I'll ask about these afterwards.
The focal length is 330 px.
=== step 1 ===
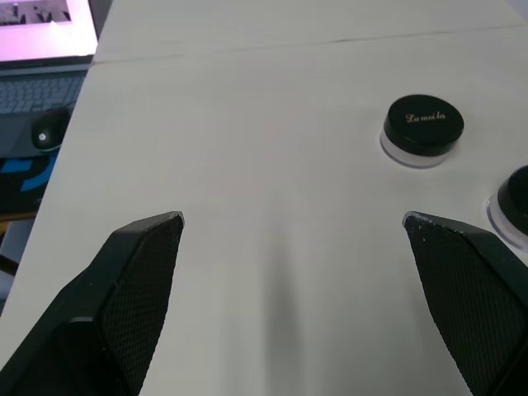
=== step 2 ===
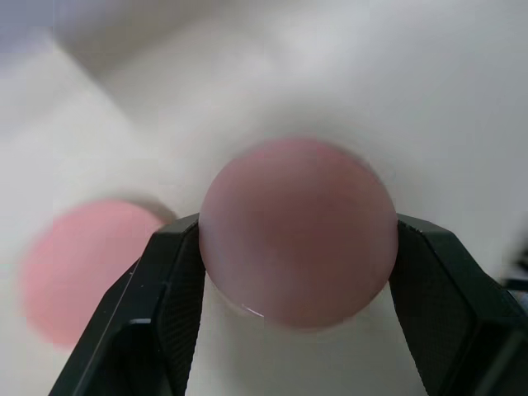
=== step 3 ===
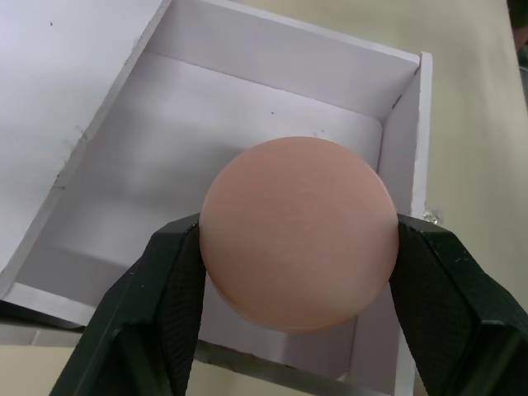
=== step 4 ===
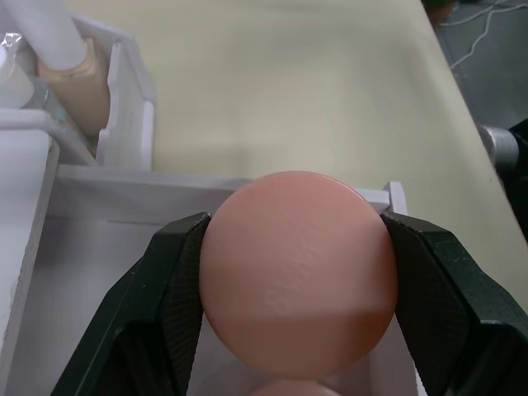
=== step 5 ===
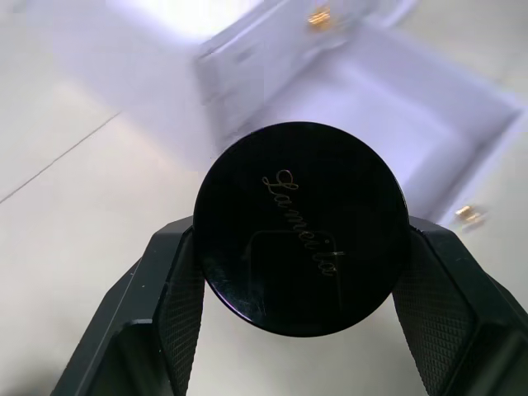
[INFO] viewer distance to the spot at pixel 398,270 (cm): 7.5
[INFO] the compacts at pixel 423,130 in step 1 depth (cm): 22.4
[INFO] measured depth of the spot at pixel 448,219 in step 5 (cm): 20.5
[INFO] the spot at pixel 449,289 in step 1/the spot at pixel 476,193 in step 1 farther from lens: spot at pixel 476,193 in step 1
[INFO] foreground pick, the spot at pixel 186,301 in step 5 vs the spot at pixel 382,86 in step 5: spot at pixel 186,301 in step 5
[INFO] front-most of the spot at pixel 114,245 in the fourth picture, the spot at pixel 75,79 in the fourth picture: spot at pixel 114,245 in the fourth picture
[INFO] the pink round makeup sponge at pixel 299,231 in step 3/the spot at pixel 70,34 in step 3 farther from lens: spot at pixel 70,34 in step 3
